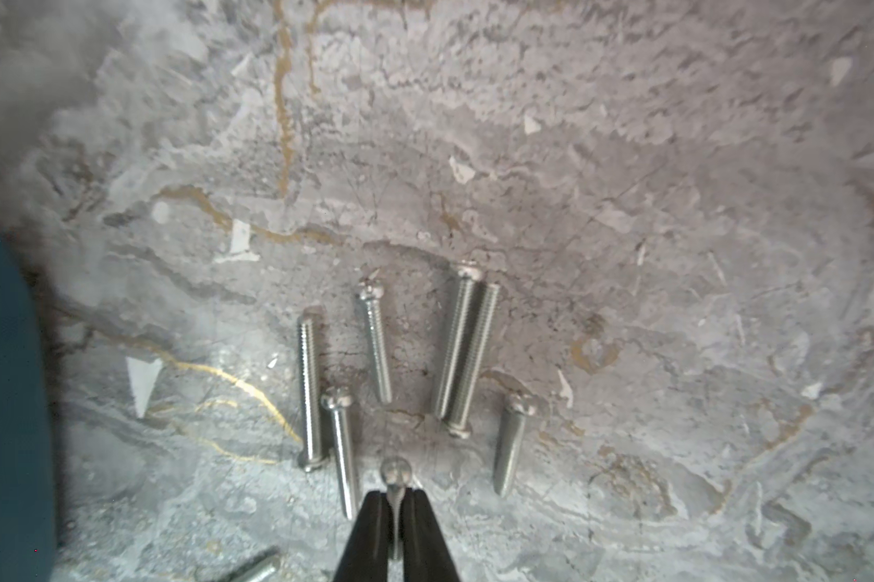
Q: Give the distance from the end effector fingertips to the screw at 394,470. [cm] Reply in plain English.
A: The screw at 394,470 is 2 cm away.
